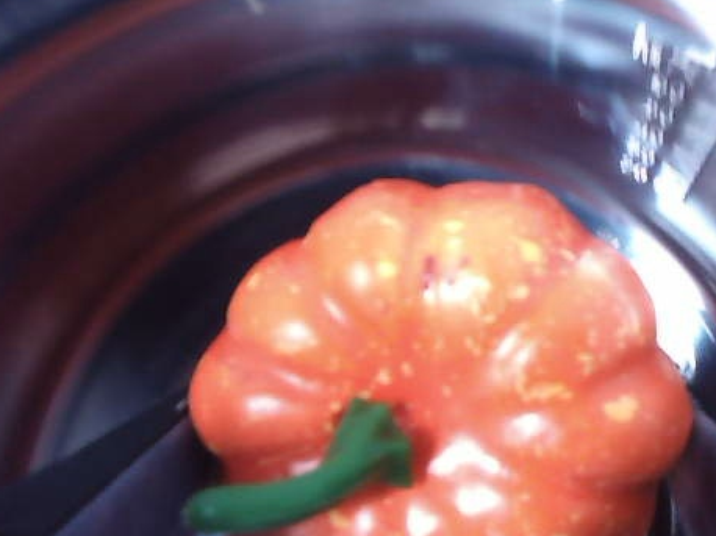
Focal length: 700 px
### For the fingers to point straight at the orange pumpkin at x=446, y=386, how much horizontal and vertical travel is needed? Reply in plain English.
The lateral and vertical move bringing the gripper in line with the orange pumpkin at x=446, y=386 is 0.1 centimeters to the right and 1.7 centimeters up.

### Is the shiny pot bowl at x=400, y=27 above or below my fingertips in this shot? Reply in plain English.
The shiny pot bowl at x=400, y=27 appears above the fingertips in the shot.

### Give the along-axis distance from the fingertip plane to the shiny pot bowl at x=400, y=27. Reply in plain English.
Along the gripper's pointing direction, the shiny pot bowl at x=400, y=27 lies ahead of the fingertips by 5.1 centimeters.

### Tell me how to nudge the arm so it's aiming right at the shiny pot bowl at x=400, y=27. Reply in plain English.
To aim the arm at the shiny pot bowl at x=400, y=27, jog it 0.9 centimeters to the left and 6.4 centimeters up.

